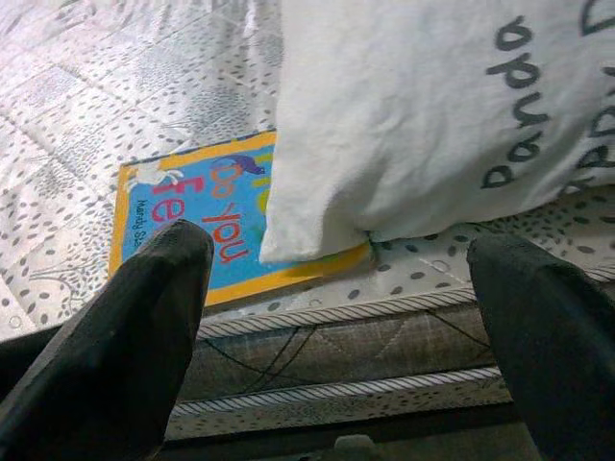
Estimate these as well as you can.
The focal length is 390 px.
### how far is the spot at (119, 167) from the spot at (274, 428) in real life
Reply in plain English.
304 mm

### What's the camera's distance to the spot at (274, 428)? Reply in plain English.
I'd say 397 mm.

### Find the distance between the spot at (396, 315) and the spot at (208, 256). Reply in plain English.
About 186 mm apart.

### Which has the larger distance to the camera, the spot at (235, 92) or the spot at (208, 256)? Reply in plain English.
The spot at (235, 92), it's more distant.

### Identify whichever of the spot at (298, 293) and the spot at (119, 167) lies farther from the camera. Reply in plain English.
The spot at (119, 167) is deeper.

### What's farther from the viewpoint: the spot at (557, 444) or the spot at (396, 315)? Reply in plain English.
It would be the spot at (396, 315).

